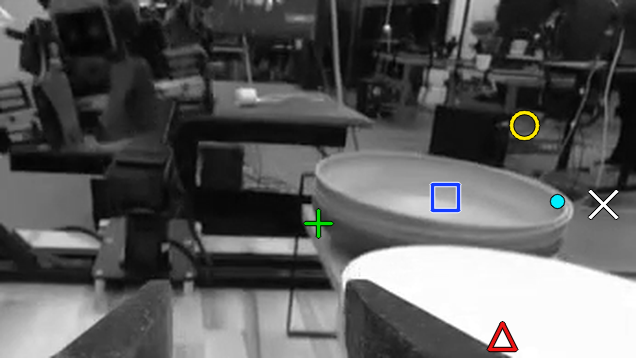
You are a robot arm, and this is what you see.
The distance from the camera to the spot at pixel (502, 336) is 30.3 cm.
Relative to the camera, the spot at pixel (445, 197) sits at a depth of 55.9 cm.
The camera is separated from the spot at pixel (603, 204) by 437.1 cm.
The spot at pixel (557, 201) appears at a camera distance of 51.1 cm.
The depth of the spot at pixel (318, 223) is 54.7 cm.
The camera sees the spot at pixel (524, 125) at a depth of 503.5 cm.
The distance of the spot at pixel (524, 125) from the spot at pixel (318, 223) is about 478.0 cm.
